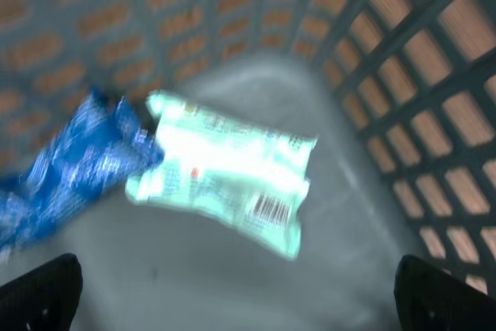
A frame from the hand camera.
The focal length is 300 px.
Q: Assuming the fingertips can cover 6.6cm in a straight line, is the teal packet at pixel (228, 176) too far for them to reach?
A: yes
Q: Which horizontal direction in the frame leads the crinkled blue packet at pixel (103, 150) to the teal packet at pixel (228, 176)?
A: right
